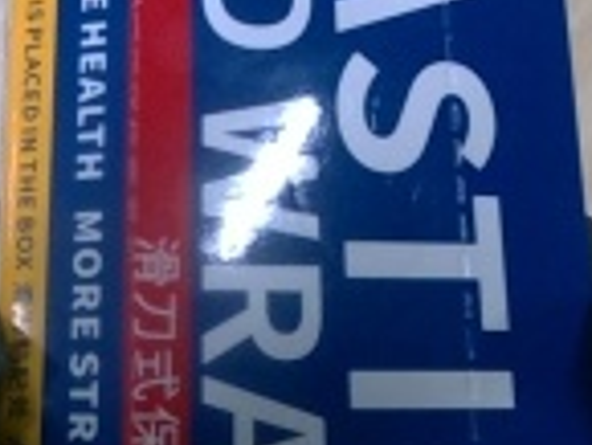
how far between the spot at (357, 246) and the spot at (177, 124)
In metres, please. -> 0.021 metres
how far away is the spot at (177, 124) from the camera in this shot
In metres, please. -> 0.085 metres
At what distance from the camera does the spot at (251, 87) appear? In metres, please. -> 0.087 metres
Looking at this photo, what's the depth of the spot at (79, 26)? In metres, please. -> 0.086 metres
